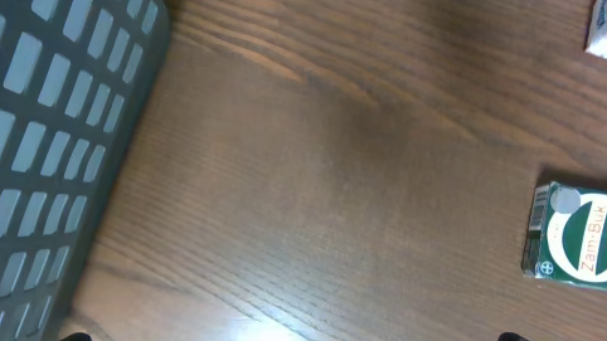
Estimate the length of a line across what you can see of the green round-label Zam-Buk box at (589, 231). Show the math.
Real span: about 6.2 cm
Endpoints: (580, 286), (597, 190)
Apparent span = sqrt((597 - 580)^2 + (286 - 190)^2) = 97 px
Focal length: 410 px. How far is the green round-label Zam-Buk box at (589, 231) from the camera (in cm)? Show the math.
Depth = focal length * real span / apparent span = 410 * 6.2 / 97 = 26.2 cm
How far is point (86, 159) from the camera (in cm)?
25.8
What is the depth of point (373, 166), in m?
0.300
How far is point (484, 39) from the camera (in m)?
0.295
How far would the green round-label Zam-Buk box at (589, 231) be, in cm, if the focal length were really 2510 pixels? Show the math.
Depth = focal length * real span / apparent span = 2510 * 6.2 / 97 = 160.4 cm
